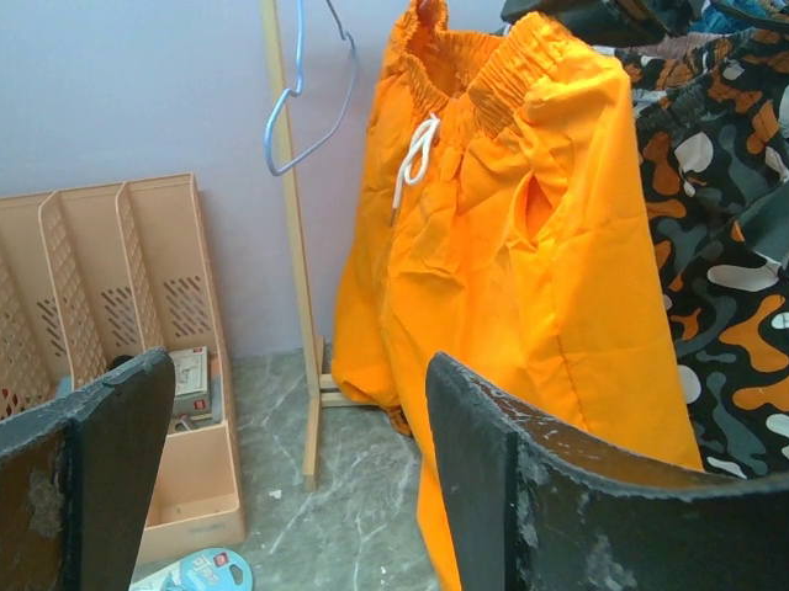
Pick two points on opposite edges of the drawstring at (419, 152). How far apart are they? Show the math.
Physical size ≈ 10.0 cm
Edges: (393, 216), (435, 114)
Apparent size = sqrt((435 - 393)^2 + (216 - 114)^2) = 110 px
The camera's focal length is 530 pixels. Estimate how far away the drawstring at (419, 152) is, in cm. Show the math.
Distance from the camera = focal length * physical size / apparent size = 530 * 10.0 / 110 = 48.2 cm
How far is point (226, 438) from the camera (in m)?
0.496
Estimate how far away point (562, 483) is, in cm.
6.6
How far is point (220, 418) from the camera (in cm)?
63.5
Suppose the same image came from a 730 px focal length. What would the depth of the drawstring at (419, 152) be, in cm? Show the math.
Distance from the camera = focal length * physical size / apparent size = 730 * 10.0 / 110 = 66.4 cm
